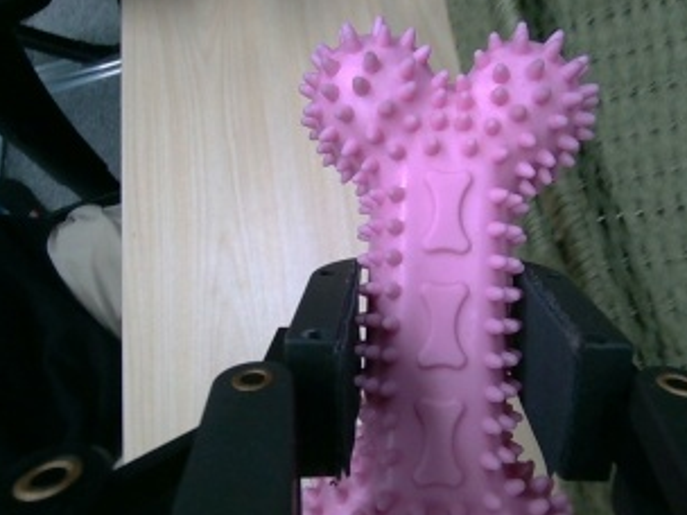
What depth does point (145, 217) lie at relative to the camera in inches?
12.96

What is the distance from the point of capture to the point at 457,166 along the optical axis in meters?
0.078

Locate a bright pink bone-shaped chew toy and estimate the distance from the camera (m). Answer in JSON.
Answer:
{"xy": [448, 285], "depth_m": 0.075}

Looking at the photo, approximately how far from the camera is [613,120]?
0.863 ft

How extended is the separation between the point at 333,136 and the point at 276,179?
0.233 m

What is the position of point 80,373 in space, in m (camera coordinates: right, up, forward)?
(-0.197, -0.088, 0.386)

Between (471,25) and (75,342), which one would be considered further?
(75,342)

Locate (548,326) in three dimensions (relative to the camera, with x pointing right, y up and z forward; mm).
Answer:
(32, -11, 74)

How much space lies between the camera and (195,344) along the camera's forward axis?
291 mm

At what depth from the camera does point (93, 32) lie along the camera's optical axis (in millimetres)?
1437

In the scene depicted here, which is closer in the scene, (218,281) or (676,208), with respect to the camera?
(676,208)

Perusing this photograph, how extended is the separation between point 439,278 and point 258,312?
22.2 centimetres

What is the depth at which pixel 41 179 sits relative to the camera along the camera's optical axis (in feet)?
4.277

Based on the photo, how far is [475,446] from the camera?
0.072 metres

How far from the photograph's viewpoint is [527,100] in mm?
78

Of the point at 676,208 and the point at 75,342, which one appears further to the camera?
the point at 75,342
